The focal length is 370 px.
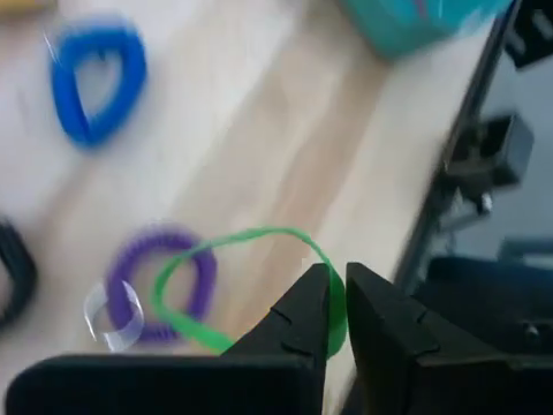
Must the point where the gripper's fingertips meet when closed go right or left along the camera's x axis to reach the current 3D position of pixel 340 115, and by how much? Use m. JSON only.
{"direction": "right", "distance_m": 0.022}

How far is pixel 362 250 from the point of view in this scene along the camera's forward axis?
0.23 metres

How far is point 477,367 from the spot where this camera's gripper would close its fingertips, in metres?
0.07

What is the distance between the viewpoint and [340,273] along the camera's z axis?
0.735 feet

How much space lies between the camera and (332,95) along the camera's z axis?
23.6 cm

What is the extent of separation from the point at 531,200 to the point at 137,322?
6.279 ft

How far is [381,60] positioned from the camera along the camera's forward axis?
0.26 meters

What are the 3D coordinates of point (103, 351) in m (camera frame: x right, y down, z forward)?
(-0.077, 0.064, 0.172)

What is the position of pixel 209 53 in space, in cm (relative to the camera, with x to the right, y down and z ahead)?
(-3.6, -8.4, 20.6)

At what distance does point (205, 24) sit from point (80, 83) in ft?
0.24

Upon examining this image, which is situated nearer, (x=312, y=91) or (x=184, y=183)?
(x=184, y=183)

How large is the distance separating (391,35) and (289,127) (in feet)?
0.29

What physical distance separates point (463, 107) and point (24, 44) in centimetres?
28.2

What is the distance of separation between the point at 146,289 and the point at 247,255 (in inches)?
2.05

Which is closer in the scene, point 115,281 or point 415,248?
point 115,281

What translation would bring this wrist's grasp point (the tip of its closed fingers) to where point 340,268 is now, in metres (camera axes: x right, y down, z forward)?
(0.021, 0.017, 0.116)

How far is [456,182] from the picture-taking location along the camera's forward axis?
25.0 cm

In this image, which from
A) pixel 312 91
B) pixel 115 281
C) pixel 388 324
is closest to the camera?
pixel 388 324

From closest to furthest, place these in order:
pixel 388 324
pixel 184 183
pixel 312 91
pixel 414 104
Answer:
pixel 388 324 < pixel 184 183 < pixel 312 91 < pixel 414 104

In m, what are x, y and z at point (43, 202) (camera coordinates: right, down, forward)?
(-0.101, -0.002, 0.170)

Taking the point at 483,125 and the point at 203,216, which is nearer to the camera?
the point at 203,216

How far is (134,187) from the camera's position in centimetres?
18.4

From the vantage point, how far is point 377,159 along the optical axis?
0.24 metres

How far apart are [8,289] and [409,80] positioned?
0.26 meters

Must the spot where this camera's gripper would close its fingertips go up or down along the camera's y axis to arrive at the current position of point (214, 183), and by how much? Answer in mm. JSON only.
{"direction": "up", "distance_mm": 32}

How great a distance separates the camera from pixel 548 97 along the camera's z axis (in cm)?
176.7

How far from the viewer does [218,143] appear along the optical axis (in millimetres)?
203
